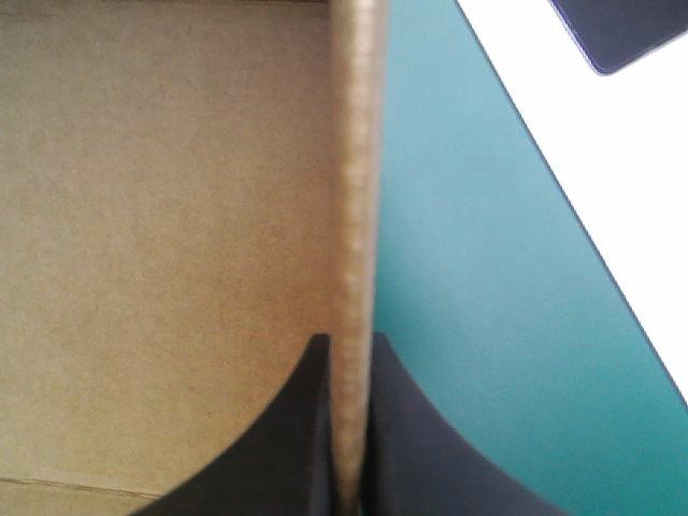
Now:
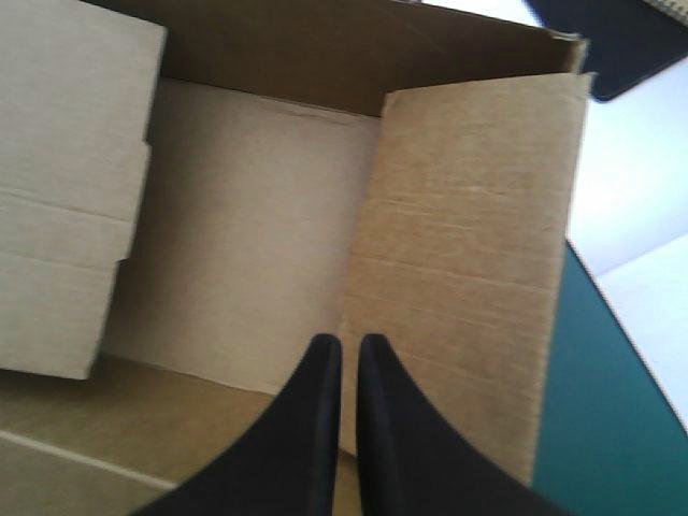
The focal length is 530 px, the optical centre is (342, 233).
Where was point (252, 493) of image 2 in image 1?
on the gripper
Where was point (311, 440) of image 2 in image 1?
on the gripper
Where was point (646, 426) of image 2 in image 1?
[682, 438]
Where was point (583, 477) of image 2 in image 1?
[615, 497]
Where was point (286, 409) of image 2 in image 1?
on the gripper
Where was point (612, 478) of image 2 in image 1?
[646, 496]
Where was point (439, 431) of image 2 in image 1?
on the gripper
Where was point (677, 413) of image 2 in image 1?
out of view
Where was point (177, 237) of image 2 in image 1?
hidden
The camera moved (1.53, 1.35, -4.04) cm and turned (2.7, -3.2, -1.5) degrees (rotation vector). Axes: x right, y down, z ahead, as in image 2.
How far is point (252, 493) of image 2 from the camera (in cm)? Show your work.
In image 1: it moves with the camera, so can't triangulate
Depth ≈ 6.3 cm
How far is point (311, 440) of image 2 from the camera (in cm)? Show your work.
In image 1: it moves with the camera, so can't triangulate
Depth ≈ 7.7 cm
